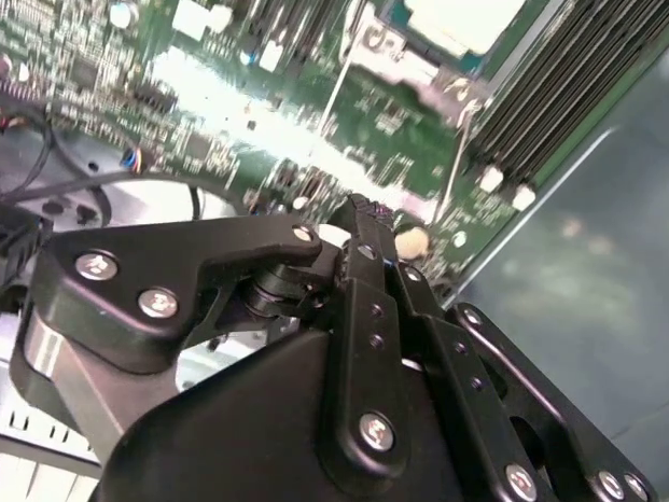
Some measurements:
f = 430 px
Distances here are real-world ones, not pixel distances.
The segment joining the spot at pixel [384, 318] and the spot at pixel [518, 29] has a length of 15.4cm.
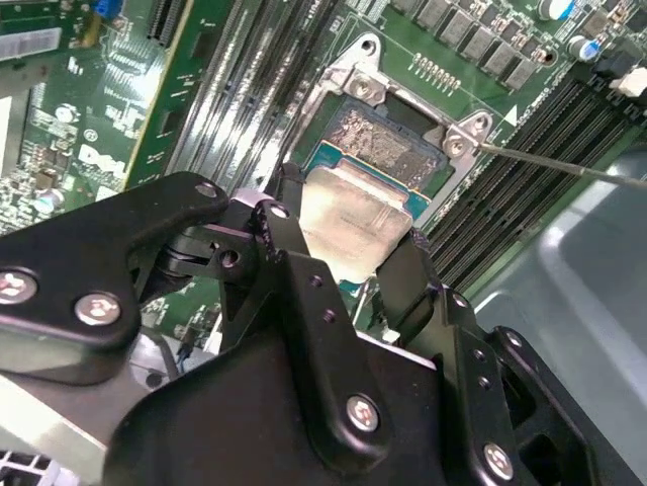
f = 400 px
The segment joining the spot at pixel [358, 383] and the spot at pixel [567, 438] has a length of 5.5cm.
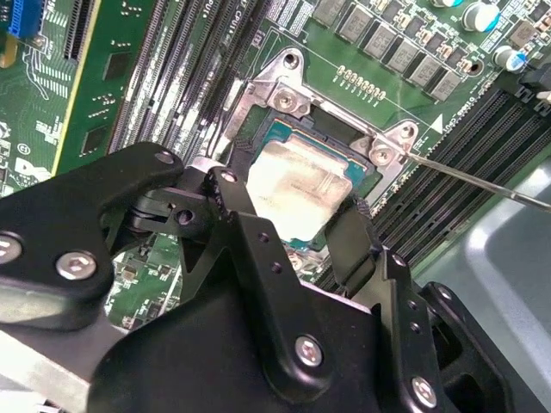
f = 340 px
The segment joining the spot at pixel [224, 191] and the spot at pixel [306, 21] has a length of 6.7cm.
